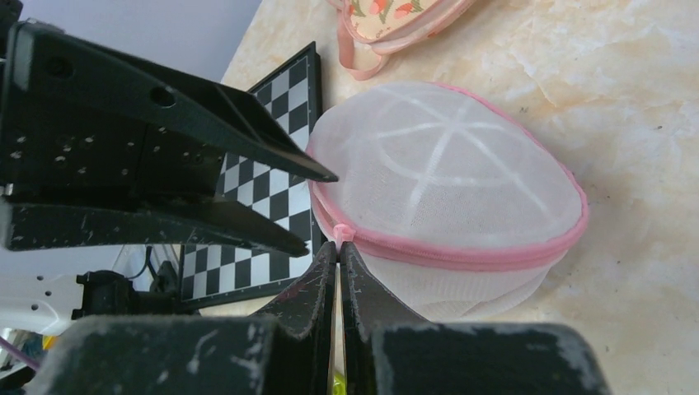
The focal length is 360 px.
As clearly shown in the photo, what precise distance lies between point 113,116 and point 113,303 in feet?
1.383

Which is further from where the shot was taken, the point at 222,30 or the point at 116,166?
the point at 222,30

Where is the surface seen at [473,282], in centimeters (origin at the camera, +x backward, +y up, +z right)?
(-17.4, -4.1, 6.1)

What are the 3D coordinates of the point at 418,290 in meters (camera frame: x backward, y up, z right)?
(-0.176, -0.045, 0.034)

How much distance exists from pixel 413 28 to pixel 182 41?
50.4 centimetres

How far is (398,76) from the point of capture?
0.383m

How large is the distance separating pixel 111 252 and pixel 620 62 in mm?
919

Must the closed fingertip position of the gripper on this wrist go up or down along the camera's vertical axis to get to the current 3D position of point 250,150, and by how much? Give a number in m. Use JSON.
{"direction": "up", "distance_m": 0.042}

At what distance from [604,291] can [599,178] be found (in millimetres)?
75

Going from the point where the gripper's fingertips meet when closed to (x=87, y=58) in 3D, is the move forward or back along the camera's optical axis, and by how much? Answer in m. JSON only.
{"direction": "back", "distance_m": 0.024}

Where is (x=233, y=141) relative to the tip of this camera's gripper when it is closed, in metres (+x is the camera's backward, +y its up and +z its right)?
(-0.005, 0.046, -0.046)

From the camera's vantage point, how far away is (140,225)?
0.514ft

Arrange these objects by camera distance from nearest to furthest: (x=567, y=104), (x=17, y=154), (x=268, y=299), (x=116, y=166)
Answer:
1. (x=17, y=154)
2. (x=116, y=166)
3. (x=567, y=104)
4. (x=268, y=299)

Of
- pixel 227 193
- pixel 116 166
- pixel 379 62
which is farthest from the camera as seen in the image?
pixel 227 193

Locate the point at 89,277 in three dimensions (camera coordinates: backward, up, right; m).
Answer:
(-0.466, -0.103, -0.344)

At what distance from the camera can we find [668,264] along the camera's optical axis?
209 mm

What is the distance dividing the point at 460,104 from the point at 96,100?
18.5 centimetres

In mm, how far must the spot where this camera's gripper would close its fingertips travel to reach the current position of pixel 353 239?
10

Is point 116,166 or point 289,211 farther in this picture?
point 289,211

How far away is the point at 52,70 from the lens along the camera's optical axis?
12.2cm

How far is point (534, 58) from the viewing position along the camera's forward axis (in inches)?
11.45

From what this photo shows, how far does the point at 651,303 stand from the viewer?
210 millimetres

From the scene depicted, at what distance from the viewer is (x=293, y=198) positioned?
0.416 m

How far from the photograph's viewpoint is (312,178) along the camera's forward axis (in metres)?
0.167

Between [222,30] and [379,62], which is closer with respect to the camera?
[379,62]

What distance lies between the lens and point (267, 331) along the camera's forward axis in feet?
0.108

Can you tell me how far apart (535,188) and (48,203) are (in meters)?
0.224
